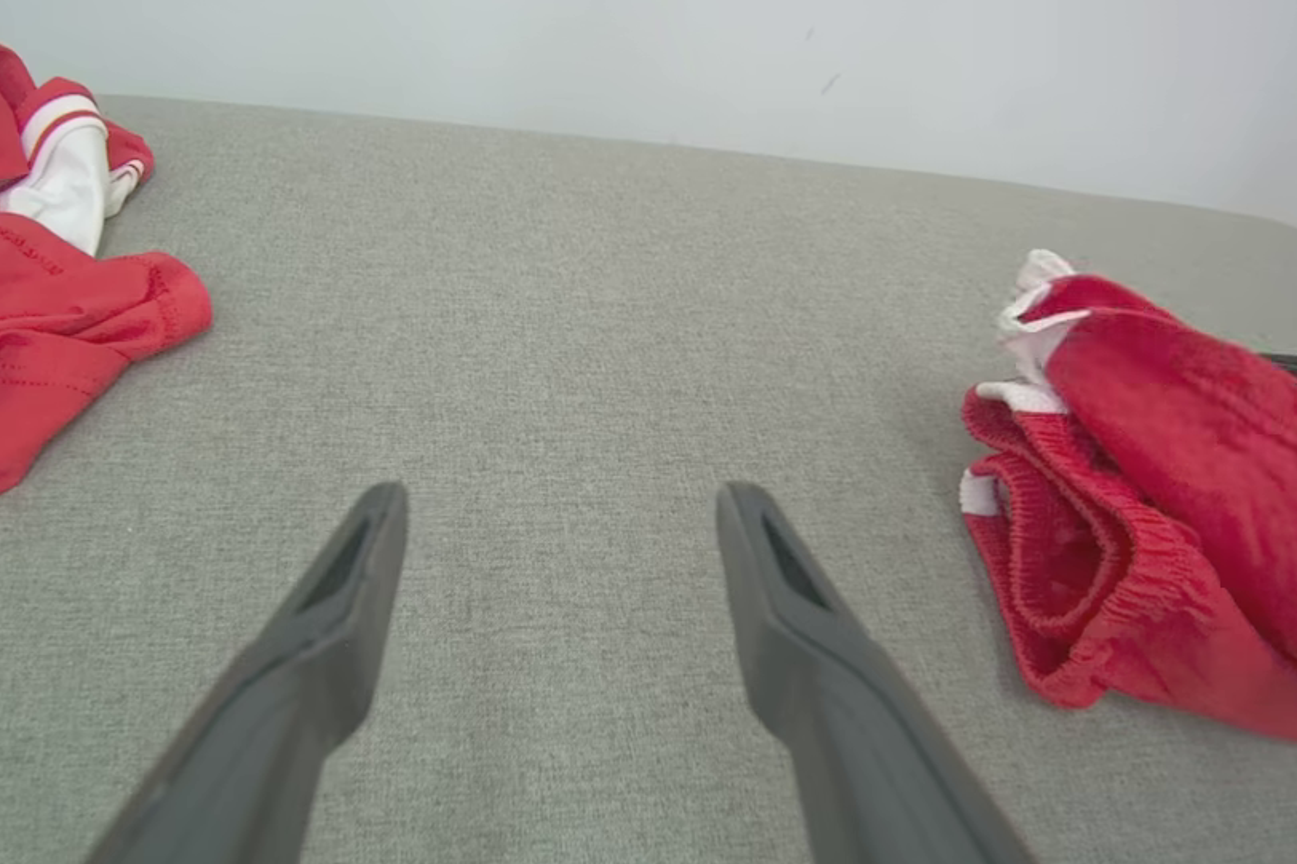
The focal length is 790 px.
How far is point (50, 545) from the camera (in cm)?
21.9
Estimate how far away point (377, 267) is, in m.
0.321
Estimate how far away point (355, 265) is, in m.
0.320
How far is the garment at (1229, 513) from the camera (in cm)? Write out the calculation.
True size ≈ 9.9 cm
Endpoints: (1137, 697), (1296, 380)
Size in pixels = √((1296 − 1137)² + (697 − 380)²) = 355 px
Depth = focal length × true size / size in pixels = 790 × 9.9 / 355 = 22.0 cm
